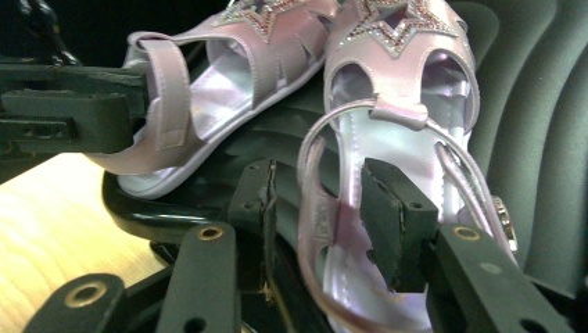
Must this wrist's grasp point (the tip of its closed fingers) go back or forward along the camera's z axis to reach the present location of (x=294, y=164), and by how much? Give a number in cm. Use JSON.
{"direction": "forward", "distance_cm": 5.9}

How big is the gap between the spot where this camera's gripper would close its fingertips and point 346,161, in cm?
3.9

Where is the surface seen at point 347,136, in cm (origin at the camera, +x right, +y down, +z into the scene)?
(2.7, -1.5, 15.1)

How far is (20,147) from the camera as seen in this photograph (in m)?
0.116

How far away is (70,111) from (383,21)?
5.24 inches

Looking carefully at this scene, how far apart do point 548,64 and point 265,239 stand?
6.51 inches

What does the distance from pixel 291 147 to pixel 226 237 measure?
4.54 inches

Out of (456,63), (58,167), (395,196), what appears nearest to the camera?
(395,196)

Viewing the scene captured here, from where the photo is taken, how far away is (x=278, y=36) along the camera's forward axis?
16.8 centimetres

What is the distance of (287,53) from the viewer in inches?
6.78

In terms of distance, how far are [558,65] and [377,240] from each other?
13.8cm

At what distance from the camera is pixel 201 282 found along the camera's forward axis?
5.4 centimetres

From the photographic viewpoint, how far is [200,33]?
16.3cm

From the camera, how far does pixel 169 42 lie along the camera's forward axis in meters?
0.146

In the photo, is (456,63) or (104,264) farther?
(104,264)

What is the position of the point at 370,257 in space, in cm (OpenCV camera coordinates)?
(3.1, 3.6, 11.9)

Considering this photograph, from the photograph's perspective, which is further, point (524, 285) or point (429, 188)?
point (429, 188)

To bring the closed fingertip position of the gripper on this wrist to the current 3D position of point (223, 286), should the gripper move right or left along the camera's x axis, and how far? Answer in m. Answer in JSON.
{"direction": "left", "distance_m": 0.021}

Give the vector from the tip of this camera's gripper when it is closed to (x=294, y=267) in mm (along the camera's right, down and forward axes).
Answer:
(-8, 40, 25)

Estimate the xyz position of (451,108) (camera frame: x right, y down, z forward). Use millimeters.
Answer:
(74, -27, 140)

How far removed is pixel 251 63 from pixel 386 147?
8.5 cm

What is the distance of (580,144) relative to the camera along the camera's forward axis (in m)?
0.128

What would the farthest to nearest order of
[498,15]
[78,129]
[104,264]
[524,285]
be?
[104,264] → [498,15] → [78,129] → [524,285]

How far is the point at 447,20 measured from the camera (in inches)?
5.17

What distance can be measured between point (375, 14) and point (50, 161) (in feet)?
1.485

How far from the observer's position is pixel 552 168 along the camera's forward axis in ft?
0.418
